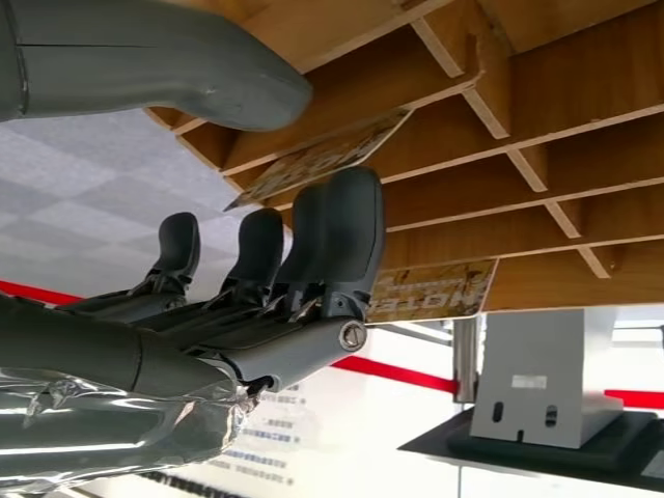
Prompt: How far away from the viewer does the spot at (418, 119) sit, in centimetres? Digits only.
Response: 16.9

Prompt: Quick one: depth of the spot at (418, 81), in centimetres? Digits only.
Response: 13.9

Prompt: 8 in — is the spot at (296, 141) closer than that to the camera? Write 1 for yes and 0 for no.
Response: 1

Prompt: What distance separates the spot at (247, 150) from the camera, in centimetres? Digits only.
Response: 17.4

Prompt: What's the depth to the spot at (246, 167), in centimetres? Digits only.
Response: 17.3

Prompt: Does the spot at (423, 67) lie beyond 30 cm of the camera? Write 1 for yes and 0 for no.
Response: 0

